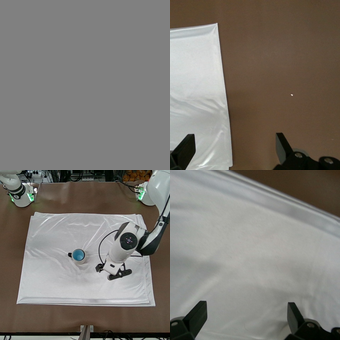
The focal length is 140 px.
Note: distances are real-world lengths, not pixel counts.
[INFO] the spot at pixel (320, 70) distance from the spot at pixel (218, 52): 47.0 centimeters
[INFO] d(the spot at pixel (197, 84), the spot at pixel (170, 18)): 31.3 centimeters
[INFO] camera range to the spot at pixel (327, 53): 63.8 centimeters
[INFO] true distance the spot at pixel (327, 53) to the spot at pixel (281, 129): 40.7 centimeters
[INFO] the spot at pixel (281, 129) depth from viewpoint: 66.1 centimeters
